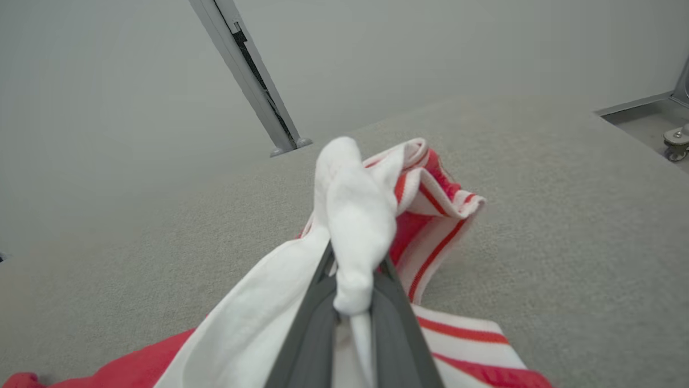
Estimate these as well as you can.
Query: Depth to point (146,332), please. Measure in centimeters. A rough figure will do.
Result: roughly 23 cm
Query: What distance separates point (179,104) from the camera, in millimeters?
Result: roughly 625 mm
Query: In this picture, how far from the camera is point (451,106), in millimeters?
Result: roughly 363 mm
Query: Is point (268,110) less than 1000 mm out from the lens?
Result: yes
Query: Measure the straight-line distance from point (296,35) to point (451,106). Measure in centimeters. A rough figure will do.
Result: roughly 37 cm
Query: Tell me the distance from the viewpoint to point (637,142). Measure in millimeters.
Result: roughly 234 mm
